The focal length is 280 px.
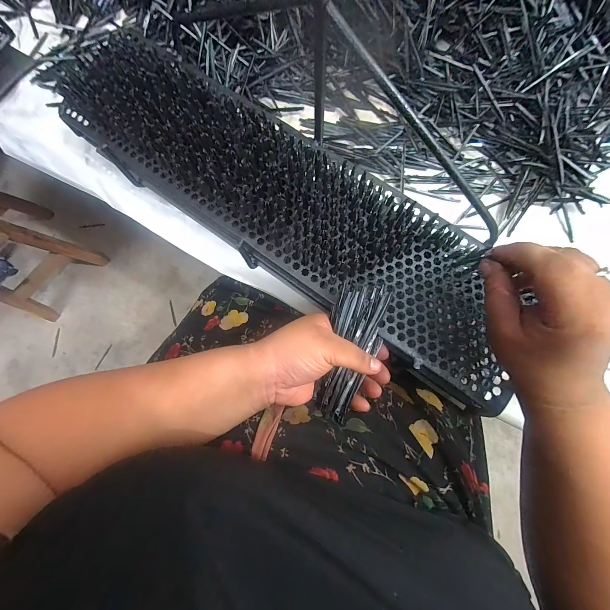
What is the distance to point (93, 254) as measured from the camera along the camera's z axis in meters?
0.863

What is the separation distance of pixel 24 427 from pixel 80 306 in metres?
0.859

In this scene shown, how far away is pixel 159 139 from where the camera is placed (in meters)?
0.298

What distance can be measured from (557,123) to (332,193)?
0.320 m

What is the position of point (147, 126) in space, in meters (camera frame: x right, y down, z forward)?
(-0.171, -0.194, 0.302)

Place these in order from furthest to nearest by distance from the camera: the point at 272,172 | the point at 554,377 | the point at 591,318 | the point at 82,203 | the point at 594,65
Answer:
the point at 82,203
the point at 594,65
the point at 272,172
the point at 554,377
the point at 591,318

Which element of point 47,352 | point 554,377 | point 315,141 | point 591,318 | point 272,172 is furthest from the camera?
point 47,352

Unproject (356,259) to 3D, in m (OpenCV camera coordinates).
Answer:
(0.055, -0.049, 0.295)

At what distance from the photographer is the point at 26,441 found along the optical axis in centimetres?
20.3

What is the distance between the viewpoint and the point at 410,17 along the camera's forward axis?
0.397 meters

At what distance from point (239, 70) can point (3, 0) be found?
0.423 meters

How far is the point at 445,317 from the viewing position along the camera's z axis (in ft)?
0.912

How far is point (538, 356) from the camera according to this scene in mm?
192

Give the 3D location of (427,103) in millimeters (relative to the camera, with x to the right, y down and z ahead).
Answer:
(178, -292, 402)

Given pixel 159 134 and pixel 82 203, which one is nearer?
pixel 159 134

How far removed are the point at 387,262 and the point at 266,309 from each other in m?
0.179

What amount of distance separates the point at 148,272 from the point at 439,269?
2.973 feet

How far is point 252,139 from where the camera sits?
29.8 cm

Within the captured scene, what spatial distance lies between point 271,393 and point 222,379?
0.150 feet

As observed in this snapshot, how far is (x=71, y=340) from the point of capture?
0.872 metres

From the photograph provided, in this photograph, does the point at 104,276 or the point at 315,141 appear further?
the point at 104,276

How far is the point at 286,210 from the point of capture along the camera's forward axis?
0.293 meters

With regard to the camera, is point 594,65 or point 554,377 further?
point 594,65
